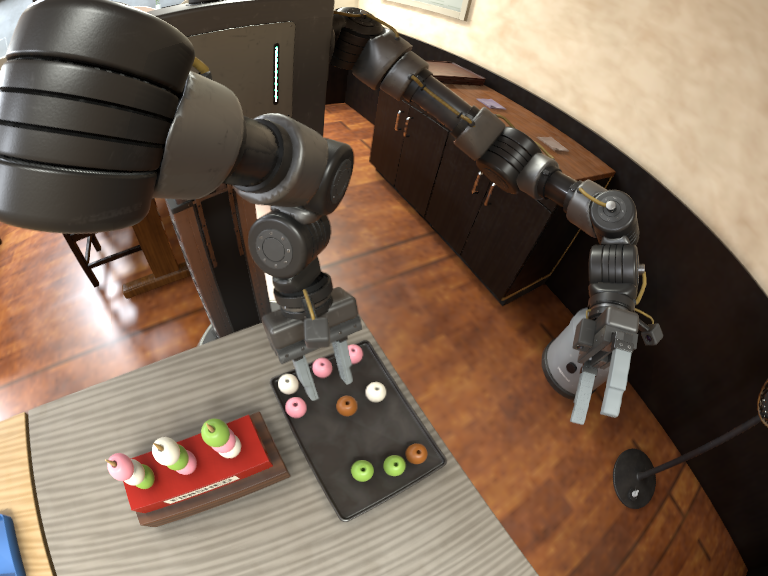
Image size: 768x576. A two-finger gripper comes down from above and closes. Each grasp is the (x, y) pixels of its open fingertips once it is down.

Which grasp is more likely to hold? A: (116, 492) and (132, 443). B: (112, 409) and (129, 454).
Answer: A

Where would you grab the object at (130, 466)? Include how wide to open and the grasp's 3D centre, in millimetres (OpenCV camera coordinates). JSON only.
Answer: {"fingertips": [[117, 488], [130, 447]], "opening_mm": 53, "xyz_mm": [-292, 202, 277]}

